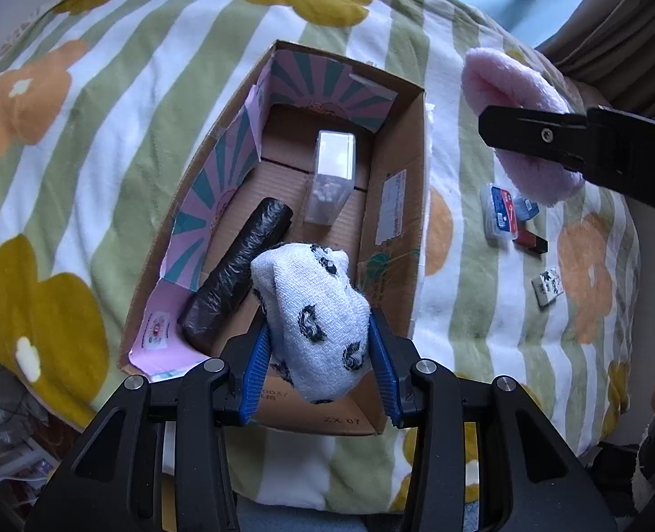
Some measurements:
- i need the depth for point (323, 309)
Give it in millimeters. Write numbers in words.
- One hundred four millimetres
- Between the white panda-print sock near (316, 316) and the cardboard box near (400, 222), which is nearer the lens?
- The white panda-print sock
- How far away from the viewer does the black roll near (236, 271) sit? Give it in millimeters. Write numbers in words.
- Two hundred twenty-five millimetres
- What's the depth of point (508, 295) in this frame? Give it in millimeters. Write numbers in words.
- Three hundred twenty-four millimetres
